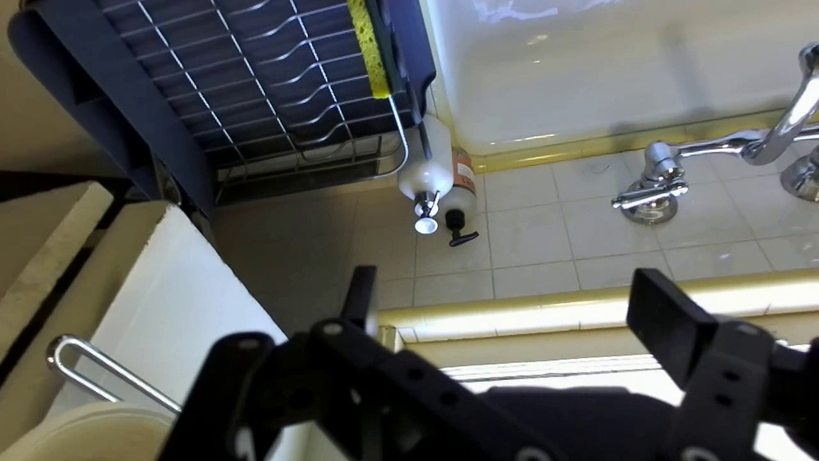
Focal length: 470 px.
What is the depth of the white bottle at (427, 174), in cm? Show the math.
True span: about 7.1 cm
Edges: (401, 168), (453, 180)
Span in the image = sqrt((453 - 401)^2 + (180 - 168)^2) = 53 px
Depth = focal length * true span / span in the image = 470 * 7.1 / 53 = 63.0 cm
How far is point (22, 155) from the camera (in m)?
0.782
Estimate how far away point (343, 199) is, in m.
0.801
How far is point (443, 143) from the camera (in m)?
0.668
